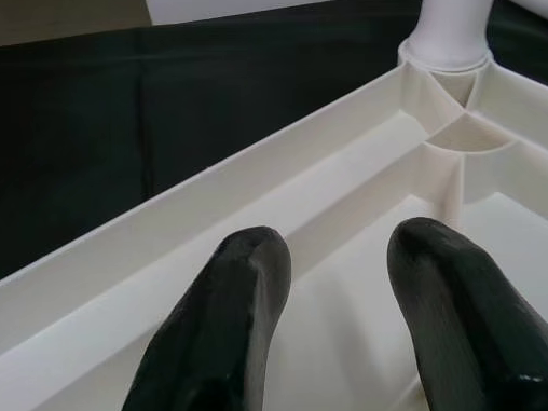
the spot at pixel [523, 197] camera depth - 218 mm
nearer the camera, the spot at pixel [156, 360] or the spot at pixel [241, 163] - The spot at pixel [156, 360]
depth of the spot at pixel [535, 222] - 209 mm
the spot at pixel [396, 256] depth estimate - 94 mm
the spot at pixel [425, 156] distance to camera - 223 mm
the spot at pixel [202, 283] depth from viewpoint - 72 mm
